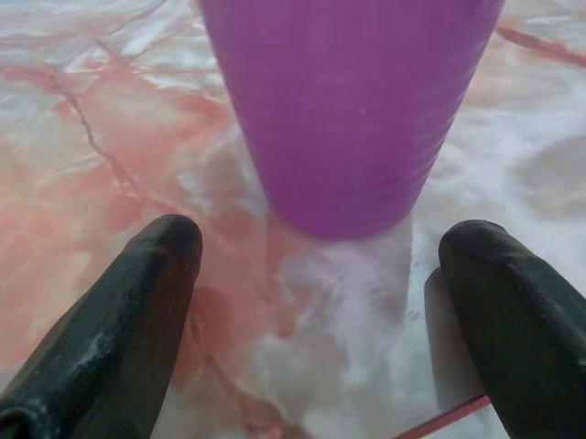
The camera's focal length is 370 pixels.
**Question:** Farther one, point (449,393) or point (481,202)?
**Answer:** Point (481,202).

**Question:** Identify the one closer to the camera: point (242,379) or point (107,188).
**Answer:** Point (242,379).

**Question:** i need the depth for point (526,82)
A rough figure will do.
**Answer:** Approx. 18 cm.

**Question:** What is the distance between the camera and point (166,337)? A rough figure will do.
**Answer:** Approx. 8 cm.

